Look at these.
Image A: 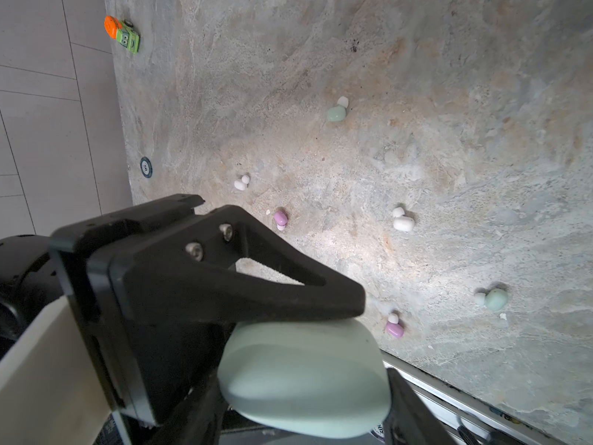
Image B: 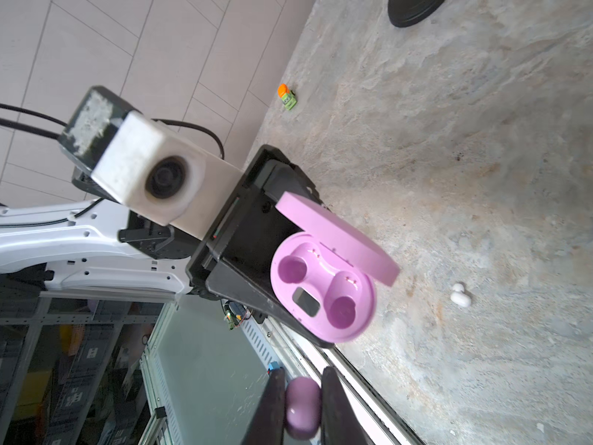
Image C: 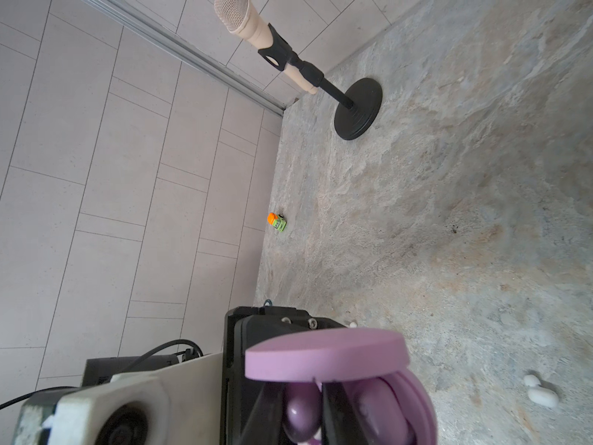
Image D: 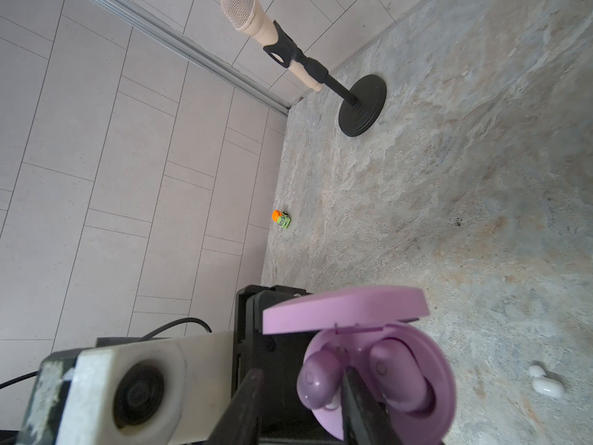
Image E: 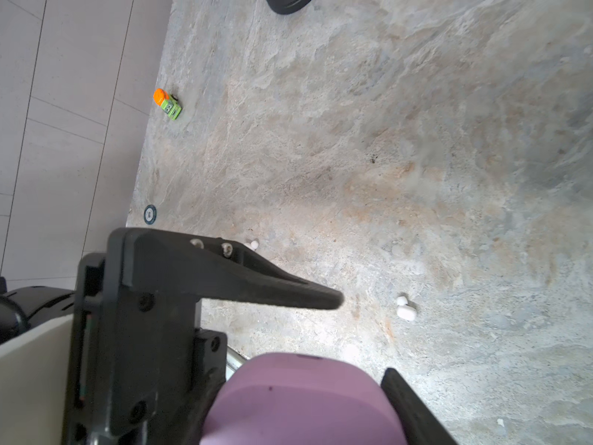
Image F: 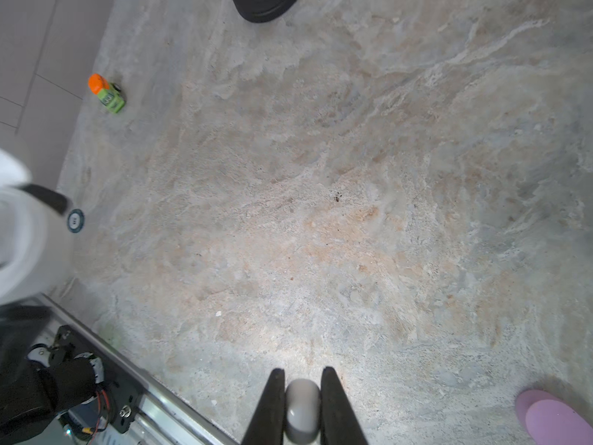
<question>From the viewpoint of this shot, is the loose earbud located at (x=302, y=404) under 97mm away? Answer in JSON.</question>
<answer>{"value": true}</answer>
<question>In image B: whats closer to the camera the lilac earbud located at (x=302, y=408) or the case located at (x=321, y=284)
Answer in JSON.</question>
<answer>{"value": "lilac earbud"}</answer>
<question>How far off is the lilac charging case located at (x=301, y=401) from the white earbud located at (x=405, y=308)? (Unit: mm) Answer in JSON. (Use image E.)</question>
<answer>{"value_mm": 253}</answer>
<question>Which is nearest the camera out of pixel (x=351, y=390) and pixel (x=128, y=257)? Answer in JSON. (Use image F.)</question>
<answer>{"value": "pixel (x=351, y=390)"}</answer>
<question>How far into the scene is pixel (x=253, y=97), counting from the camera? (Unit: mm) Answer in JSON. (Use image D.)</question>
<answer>{"value_mm": 825}</answer>
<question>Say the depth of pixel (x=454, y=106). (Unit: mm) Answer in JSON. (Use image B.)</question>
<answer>{"value_mm": 376}</answer>
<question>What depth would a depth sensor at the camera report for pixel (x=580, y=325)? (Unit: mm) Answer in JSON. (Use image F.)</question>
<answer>{"value_mm": 222}</answer>
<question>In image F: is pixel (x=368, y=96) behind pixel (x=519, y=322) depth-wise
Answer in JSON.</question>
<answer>{"value": true}</answer>
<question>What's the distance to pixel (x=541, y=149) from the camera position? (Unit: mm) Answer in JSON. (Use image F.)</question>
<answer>{"value_mm": 251}</answer>
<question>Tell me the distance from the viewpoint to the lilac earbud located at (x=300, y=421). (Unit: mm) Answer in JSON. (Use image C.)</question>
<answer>{"value_mm": 68}</answer>
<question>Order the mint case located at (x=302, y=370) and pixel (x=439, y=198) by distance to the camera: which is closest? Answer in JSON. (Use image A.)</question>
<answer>{"value": "mint case located at (x=302, y=370)"}</answer>
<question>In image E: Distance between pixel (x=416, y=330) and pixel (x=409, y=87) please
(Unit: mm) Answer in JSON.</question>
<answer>{"value_mm": 275}</answer>
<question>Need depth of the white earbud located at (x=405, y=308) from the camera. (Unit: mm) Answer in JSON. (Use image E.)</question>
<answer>{"value_mm": 281}</answer>
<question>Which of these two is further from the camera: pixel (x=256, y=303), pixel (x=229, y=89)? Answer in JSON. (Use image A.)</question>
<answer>{"value": "pixel (x=229, y=89)"}</answer>
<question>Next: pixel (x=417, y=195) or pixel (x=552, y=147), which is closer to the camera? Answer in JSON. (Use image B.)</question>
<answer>{"value": "pixel (x=552, y=147)"}</answer>
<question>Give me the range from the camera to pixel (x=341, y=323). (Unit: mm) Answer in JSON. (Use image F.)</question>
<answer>{"value_mm": 288}</answer>
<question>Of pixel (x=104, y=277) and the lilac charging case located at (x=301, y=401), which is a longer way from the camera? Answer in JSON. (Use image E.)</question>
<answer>{"value": "pixel (x=104, y=277)"}</answer>
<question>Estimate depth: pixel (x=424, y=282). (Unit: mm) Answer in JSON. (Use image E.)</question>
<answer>{"value_mm": 285}</answer>
